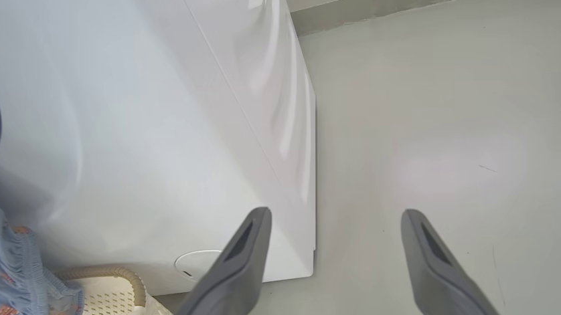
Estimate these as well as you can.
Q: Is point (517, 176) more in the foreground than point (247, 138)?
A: No.
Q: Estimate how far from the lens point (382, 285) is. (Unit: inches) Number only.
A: 15.0
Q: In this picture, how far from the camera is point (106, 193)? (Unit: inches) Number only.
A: 12.0
